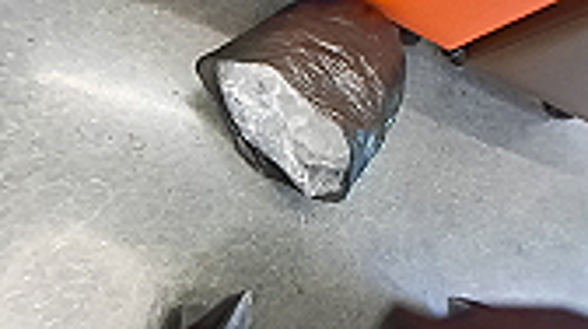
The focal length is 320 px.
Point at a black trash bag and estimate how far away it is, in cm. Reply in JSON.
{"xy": [302, 78], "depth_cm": 41.9}
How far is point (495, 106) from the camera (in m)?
0.929
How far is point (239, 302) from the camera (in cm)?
9.1
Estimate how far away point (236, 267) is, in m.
0.569
